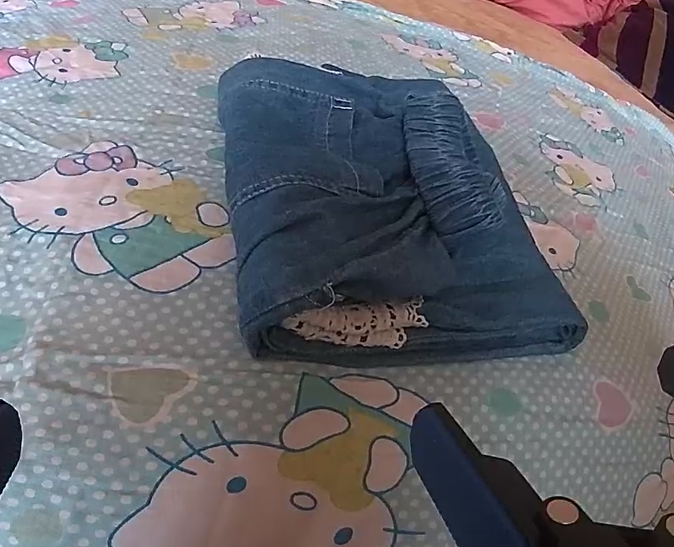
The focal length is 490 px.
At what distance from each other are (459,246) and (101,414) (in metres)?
0.17

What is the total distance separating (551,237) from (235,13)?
0.35 meters

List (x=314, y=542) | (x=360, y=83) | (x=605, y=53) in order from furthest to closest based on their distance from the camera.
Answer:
(x=605, y=53) > (x=360, y=83) > (x=314, y=542)

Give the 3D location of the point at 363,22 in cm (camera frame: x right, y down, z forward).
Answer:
(4.2, -27.7, 49.2)

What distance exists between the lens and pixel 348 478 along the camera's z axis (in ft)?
0.57

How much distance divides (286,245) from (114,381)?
3.26 inches

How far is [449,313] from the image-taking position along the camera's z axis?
0.730 ft

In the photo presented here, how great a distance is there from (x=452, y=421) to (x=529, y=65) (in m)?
0.60

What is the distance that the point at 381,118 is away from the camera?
0.880 ft

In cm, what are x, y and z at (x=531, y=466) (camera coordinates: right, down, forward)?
(9.3, 8.5, 19.7)

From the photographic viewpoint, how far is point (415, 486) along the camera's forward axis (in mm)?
180

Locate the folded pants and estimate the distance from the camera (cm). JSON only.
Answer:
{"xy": [387, 220], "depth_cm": 20.2}

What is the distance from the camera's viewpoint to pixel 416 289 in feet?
0.63

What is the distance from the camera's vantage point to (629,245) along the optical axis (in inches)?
14.11

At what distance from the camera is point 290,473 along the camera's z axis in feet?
0.55

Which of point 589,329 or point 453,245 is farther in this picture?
point 589,329

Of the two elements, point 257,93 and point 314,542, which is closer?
point 314,542

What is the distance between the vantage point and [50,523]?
0.415 ft
